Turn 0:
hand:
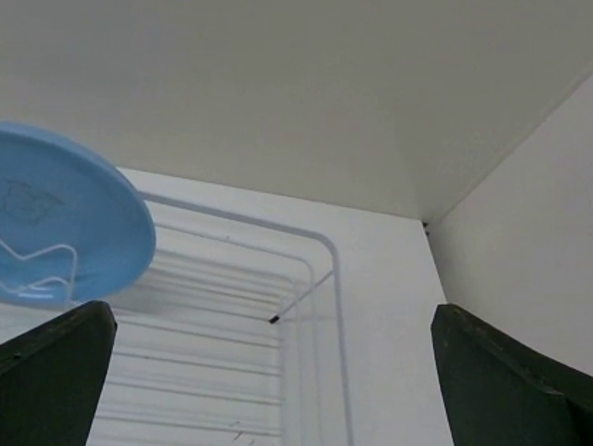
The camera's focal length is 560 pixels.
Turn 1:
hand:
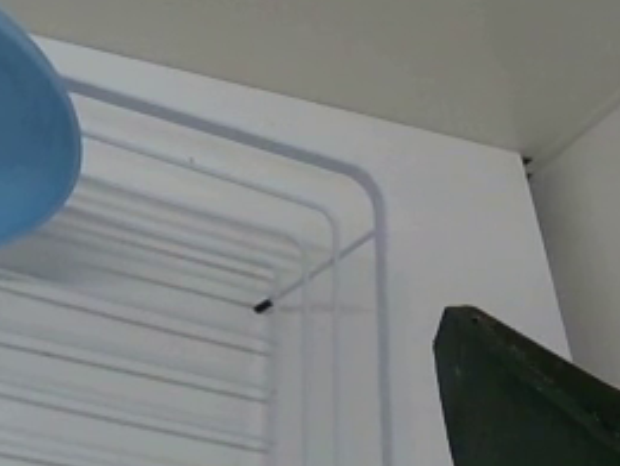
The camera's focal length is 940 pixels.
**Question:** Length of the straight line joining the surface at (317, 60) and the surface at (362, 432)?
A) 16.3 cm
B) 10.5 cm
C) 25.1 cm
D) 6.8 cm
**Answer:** C

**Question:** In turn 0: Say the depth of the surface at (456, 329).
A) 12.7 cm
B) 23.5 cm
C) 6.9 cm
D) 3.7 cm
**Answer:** A

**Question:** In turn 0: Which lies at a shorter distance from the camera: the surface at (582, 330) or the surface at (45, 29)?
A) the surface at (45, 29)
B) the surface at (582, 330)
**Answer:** A

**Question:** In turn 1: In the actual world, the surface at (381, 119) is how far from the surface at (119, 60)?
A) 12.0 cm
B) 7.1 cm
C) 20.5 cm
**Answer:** C

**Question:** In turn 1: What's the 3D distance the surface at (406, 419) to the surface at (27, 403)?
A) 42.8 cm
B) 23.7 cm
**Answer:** B

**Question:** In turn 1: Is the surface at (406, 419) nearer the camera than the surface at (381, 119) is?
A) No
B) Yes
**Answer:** B

